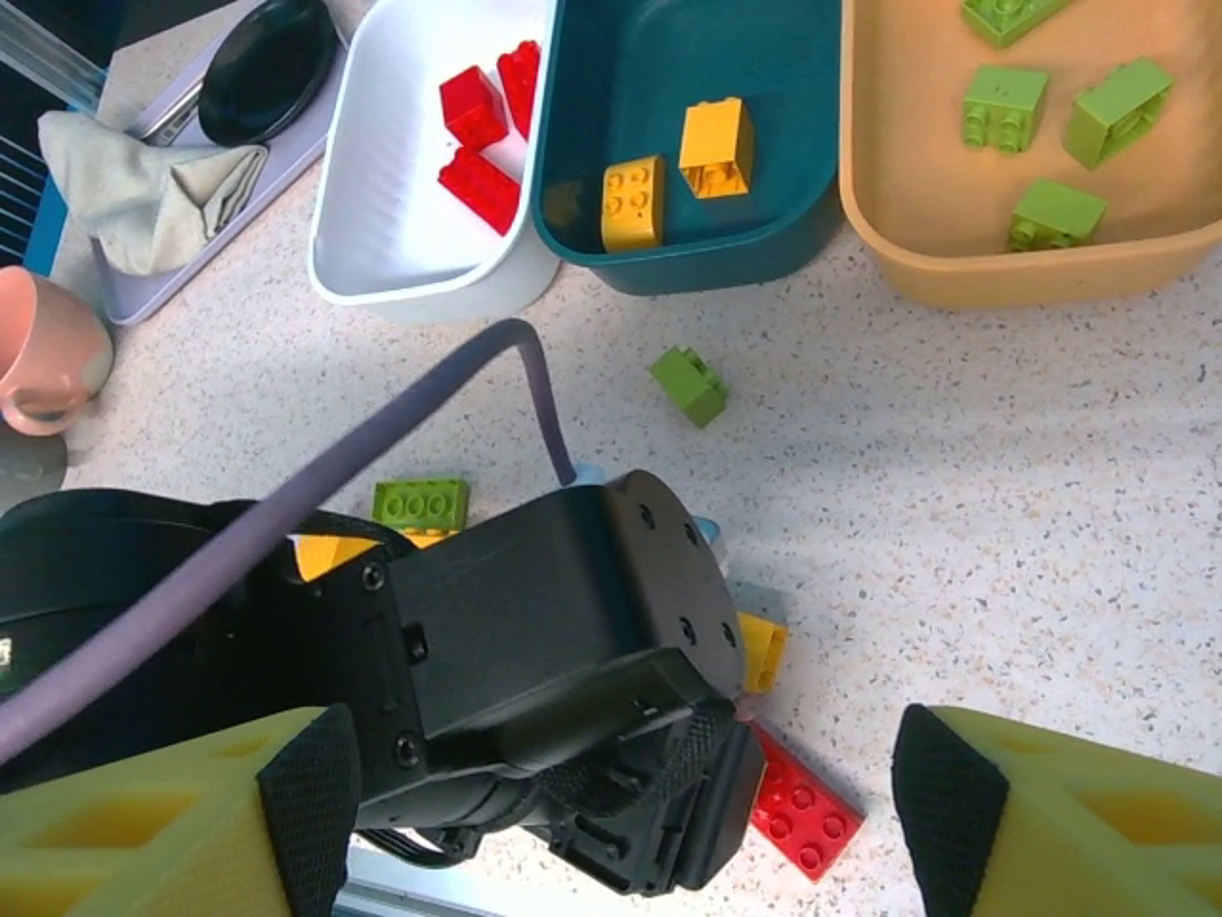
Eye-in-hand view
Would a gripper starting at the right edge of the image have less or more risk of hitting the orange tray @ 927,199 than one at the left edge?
more
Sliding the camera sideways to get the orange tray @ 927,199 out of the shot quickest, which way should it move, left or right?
left
